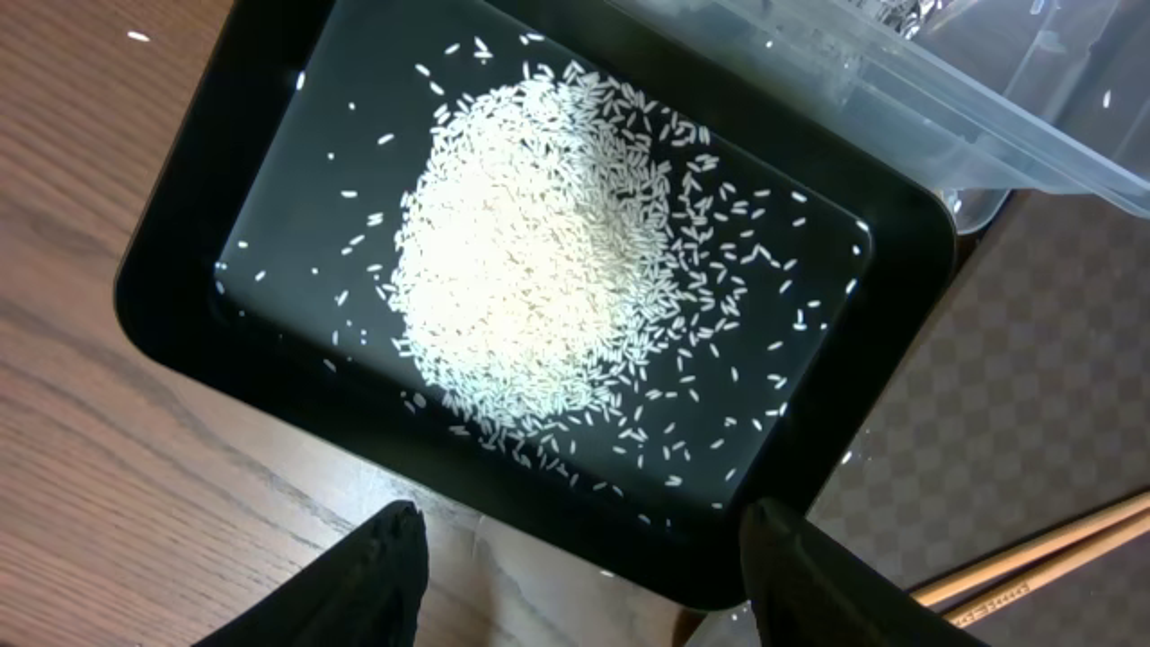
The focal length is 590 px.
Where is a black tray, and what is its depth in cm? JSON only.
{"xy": [238, 338], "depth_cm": 24.7}
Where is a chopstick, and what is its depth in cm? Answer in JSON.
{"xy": [947, 586], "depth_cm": 28.7}
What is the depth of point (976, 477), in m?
0.28
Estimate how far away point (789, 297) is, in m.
0.26
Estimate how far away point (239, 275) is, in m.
0.25
